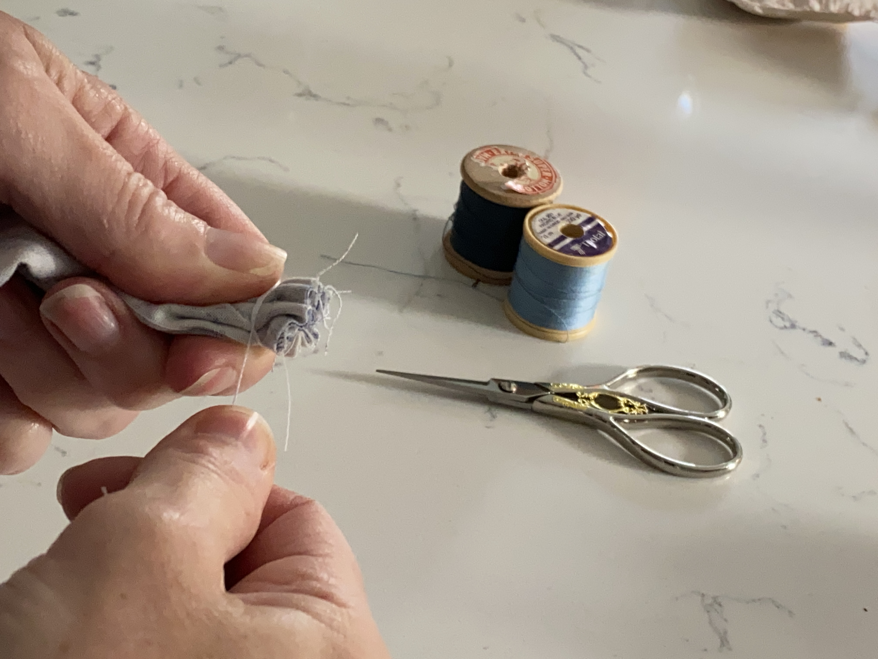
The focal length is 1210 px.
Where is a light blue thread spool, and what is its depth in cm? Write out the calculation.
Location: (559, 272)
Endpoints: (540, 337), (579, 207)
Size in pixels = √((579 − 540)² + (337 − 207)²) = 136 px
Physical size ≈ 3.7 cm
Distance = focal length × physical size ÷ size in pixels = 1210 × 3.7 ÷ 136 = 32.9 cm
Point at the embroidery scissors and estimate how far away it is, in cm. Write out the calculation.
Location: (615, 410)
Endpoints: (377, 371), (736, 439)
Size in pixels = √((736 − 377)² + (439 − 371)²) = 365 px
Physical size ≈ 9.5 cm
Distance = focal length × physical size ÷ size in pixels = 1210 × 9.5 ÷ 365 = 31.5 cm
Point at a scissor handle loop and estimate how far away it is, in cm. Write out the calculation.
Location: (649, 420)
Endpoints: (533, 402), (740, 460)
Size in pixels = √((740 − 533)² + (460 − 402)²) = 215 px
Physical size ≈ 5.6 cm
Distance = focal length × physical size ÷ size in pixels = 1210 × 5.6 ÷ 215 = 31.5 cm
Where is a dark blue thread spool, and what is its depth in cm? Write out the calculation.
Location: (495, 209)
Endpoints: (467, 276), (522, 149)
Size in pixels = √((522 − 467)² + (276 − 149)²) = 138 px
Physical size ≈ 3.9 cm
Distance = focal length × physical size ÷ size in pixels = 1210 × 3.9 ÷ 138 = 34.2 cm
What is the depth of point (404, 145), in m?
0.400
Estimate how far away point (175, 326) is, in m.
0.246
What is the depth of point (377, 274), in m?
0.350
